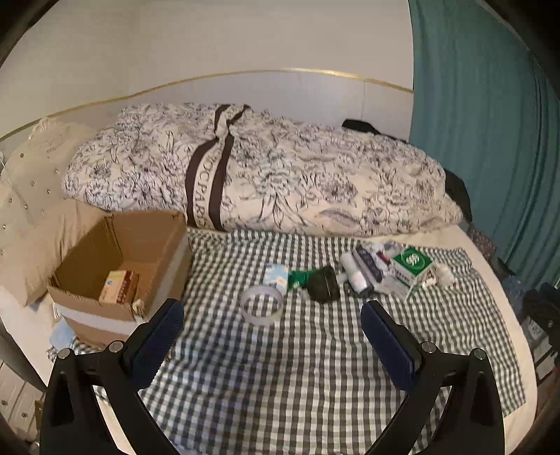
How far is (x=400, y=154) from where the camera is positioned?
681 millimetres

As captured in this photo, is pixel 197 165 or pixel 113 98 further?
pixel 113 98

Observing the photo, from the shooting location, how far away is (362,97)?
96.9cm

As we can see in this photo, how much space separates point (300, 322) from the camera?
0.37 metres

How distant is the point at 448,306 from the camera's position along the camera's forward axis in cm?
35.5

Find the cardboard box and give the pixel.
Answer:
(123,266)

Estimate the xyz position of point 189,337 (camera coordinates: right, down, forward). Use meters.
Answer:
(-0.145, 0.172, 0.330)

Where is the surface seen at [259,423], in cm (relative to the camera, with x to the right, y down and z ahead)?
(-1.8, 25.4, 21.8)

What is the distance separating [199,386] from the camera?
259mm

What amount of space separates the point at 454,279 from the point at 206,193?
27.79 inches

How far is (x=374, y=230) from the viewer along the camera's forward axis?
1.894ft

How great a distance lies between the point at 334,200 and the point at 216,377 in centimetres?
50.4

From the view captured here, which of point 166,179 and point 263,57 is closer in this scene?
point 166,179

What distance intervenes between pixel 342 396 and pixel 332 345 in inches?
3.74

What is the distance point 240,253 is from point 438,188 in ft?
2.52

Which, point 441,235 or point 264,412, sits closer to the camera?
point 264,412

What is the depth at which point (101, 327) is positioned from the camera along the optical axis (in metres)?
0.22

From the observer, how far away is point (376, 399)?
234 mm
